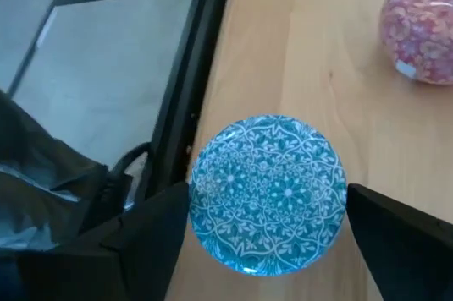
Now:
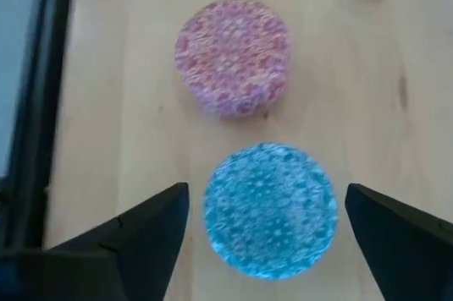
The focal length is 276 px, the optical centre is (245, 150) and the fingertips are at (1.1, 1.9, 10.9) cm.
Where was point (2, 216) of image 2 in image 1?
[148, 168]
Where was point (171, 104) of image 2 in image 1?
[344, 70]
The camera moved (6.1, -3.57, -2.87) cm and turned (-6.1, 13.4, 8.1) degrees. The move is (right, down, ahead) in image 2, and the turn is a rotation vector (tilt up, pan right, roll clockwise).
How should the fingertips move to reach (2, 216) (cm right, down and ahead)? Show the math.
Same point in image 1: (148, 168)
Lens distortion: small
With the camera's turn undone = (148, 168) rotated by (6.1, -13.4, -8.1) degrees = (70, 159)
Shift in x = 70 - 2 = 68 px
Pixels from centre = 70 - 245 = -175 px
Depth = (focal length * move right - pixels from centre * move ahead) / shift = (276 * 6.1 - (-175) * (-2.87)) / 68 = (1683.6 - 502.25) / 68 = 1181.35 / 68 = 17.4 cm
Right of the camera ~ -15.5 cm
Down from the camera ~ 4.3 cm
Offset = (right, down, depth) - fingertips = (-15.5, 4.3, 17.4) - (1.1, 1.9, 10.9) = (-16.6, 2.4, 6.5) cm
Between the fingers? no
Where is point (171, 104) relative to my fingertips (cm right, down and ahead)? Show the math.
Same point in image 1: (344, 70)
Lens distortion: small
With the camera's turn undone = (344, 70) rotated by (6.1, -13.4, -8.1) degrees = (264, 33)
Shift in x = 264 - 171 = 93 px
Pixels from centre = 264 - 245 = 19 px
Depth = (focal length * move right - pixels from centre * move ahead) / shift = (276 * 6.1 - 19 * (-2.87)) / 93 = (1683.6 - (-54.53)) / 93 = 1738.13 / 93 = 18.7 cm
Right of the camera = (x - centre x) * depth / focal length = (171 - 245) * 18.7 / 276 = -5.0 cm
Down from the camera = (y - centre y) * depth / focal length = (104 - 150) * 18.7 / 276 = -3.1 cm
Offset = (right, down, depth) - fingertips = (-5.0, -3.1, 18.7) - (1.1, 1.9, 10.9) = (-6.1, -5.0, 7.8) cm
Between the fingers? no
